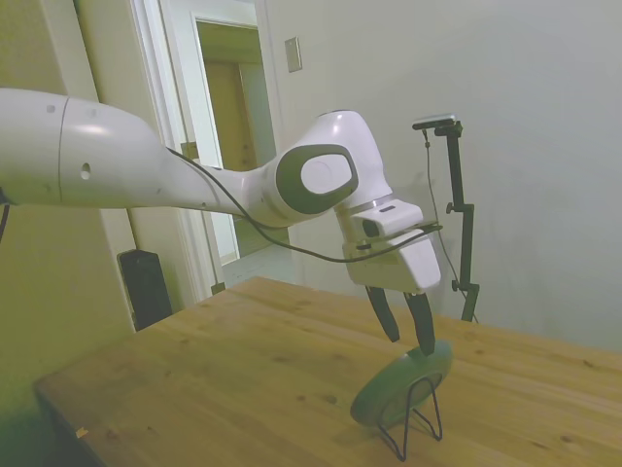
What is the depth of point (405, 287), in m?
0.486
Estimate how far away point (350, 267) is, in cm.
62.6
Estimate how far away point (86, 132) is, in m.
0.351
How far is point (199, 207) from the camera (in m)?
0.519
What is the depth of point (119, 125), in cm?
36.9
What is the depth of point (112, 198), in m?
0.384
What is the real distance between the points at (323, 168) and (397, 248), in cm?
13.1
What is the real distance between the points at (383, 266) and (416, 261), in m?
0.070
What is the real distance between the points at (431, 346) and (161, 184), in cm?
39.9
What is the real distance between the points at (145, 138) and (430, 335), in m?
0.422
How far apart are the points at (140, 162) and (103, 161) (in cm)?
3.4
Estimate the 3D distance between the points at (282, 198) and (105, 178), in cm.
18.8
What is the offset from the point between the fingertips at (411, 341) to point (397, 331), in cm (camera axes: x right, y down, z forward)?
-1.3, -0.6, 3.8
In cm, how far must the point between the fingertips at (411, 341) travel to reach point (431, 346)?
4.8
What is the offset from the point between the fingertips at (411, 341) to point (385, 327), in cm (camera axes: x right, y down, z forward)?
-3.1, -1.2, 3.8
